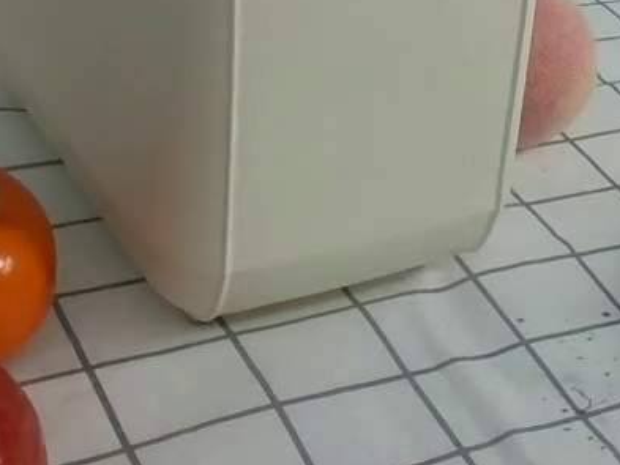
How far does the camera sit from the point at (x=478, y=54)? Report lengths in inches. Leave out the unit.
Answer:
19.2
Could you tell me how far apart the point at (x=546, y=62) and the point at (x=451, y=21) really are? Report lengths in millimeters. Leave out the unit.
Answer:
131
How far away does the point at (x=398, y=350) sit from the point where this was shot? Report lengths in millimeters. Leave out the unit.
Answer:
519
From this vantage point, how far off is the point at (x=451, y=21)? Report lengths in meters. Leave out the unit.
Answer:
0.473
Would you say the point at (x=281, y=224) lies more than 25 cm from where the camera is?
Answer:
yes
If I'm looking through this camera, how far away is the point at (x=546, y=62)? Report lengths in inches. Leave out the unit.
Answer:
23.4
